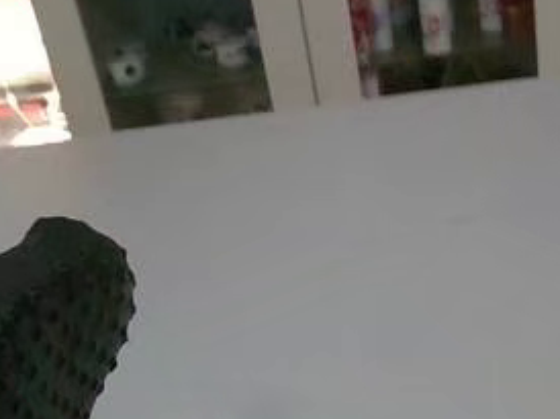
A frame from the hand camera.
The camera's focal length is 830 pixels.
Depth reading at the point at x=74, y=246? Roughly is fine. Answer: 0.09 m
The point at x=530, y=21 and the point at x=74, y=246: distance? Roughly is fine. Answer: 0.97 m
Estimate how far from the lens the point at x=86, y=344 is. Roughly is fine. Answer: 0.09 m
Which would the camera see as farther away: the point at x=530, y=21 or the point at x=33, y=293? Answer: The point at x=530, y=21
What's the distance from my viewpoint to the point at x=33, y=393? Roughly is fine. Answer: 0.08 m
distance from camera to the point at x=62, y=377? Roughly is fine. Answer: 0.09 m
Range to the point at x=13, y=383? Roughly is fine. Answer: 0.07 m
